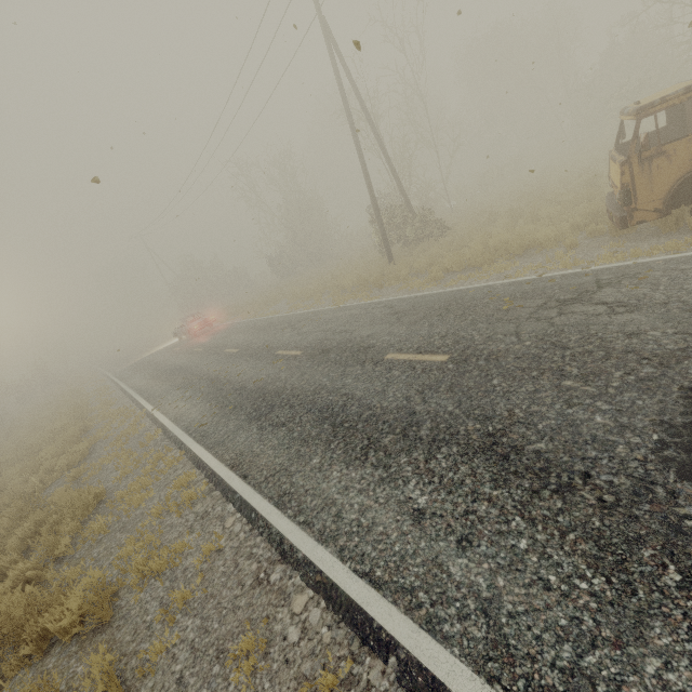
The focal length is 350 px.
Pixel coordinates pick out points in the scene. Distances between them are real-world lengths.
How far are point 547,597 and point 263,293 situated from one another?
2863 centimetres

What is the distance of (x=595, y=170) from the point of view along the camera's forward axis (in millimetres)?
15484

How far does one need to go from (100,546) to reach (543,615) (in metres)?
6.87

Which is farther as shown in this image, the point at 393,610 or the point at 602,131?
the point at 602,131

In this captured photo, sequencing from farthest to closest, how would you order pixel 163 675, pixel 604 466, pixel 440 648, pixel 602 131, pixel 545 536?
pixel 602 131 → pixel 163 675 → pixel 604 466 → pixel 545 536 → pixel 440 648

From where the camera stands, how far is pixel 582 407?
3768 millimetres

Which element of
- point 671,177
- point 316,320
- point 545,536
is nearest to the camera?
point 545,536

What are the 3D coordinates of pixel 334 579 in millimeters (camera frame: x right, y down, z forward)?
(-111, 2273, 3375)

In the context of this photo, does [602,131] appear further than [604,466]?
Yes

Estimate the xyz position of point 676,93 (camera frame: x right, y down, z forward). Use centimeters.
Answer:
(604, -462, 633)

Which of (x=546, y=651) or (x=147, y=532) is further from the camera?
(x=147, y=532)

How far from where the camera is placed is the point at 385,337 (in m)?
8.14

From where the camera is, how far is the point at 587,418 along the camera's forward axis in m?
3.60

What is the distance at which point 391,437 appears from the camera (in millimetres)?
4777

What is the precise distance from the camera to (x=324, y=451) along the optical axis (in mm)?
5211

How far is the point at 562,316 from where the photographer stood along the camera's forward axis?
5613mm

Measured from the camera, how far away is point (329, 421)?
591 cm

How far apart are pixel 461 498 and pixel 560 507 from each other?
0.86 meters

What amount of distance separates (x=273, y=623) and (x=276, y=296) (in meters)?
21.6

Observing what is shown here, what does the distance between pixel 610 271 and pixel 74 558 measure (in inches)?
430

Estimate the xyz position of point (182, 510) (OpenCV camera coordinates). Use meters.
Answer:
(-2.74, 2.76, 5.78)

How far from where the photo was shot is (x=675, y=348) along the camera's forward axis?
12.9ft
